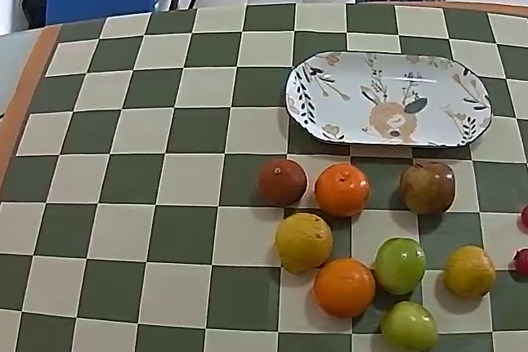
### How long is the patterned oval plate, as best you can tell? Reply in plain English.
Physically, the patterned oval plate is about 27.8cm in length.

